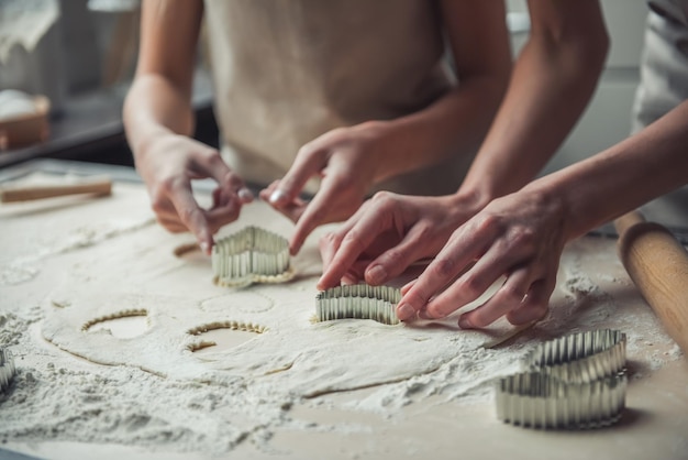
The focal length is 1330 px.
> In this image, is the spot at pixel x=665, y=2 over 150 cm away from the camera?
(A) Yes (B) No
(B)
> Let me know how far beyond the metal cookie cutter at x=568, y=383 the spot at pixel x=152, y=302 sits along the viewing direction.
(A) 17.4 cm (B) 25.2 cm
(A)
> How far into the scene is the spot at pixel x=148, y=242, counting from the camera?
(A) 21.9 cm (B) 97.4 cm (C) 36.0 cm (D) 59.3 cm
(B)
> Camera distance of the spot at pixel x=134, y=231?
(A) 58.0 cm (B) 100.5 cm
(B)
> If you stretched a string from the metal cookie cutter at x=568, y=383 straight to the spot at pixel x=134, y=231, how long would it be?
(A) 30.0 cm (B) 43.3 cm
(B)
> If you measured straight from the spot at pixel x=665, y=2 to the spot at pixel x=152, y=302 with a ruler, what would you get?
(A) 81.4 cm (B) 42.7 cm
(B)
